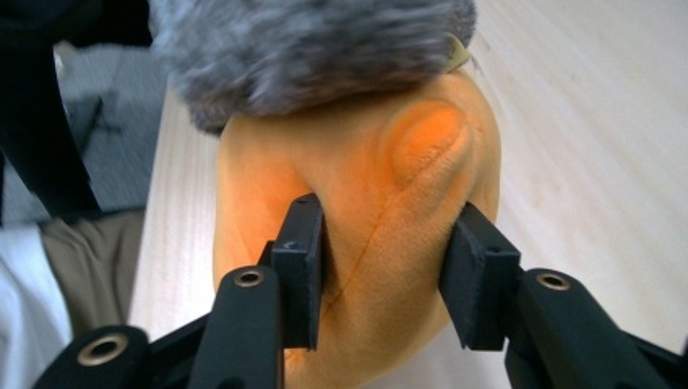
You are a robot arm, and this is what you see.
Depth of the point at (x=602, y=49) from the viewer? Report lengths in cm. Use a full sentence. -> The estimated depth of the point at (x=602, y=49) from the camera is 33.9cm.
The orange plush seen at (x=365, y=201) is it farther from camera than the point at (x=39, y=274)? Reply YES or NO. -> NO
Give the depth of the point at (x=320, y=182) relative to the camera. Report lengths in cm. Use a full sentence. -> Measured from the camera, the point at (x=320, y=182) is 9.0cm away.
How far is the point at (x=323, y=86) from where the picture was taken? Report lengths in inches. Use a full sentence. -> The point at (x=323, y=86) appears at a camera distance of 3.1in.
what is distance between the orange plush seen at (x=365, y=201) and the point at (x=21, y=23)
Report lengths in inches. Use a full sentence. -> The point at (x=21, y=23) lies at a distance from the orange plush seen at (x=365, y=201) of about 11.6in.
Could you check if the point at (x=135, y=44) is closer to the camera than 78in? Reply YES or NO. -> YES
